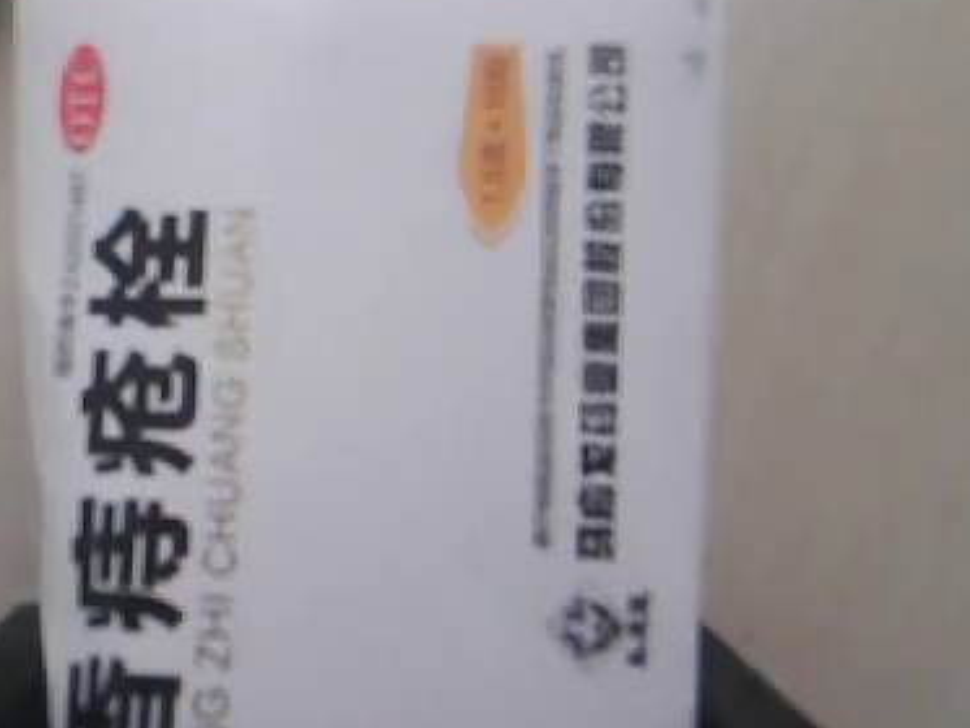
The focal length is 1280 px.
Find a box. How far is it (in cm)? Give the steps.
Location: (360, 393)
Endpoints: (42, 500), (706, 500)
Apparent span = 706 - 42 = 664 px
True span ≈ 4.5 cm
Distance from the camera = focal length * true span / apparent span = 1280 * 4.5 / 664 = 8.7 cm
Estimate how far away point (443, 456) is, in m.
0.087
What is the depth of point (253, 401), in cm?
8.8
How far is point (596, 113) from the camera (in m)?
0.087
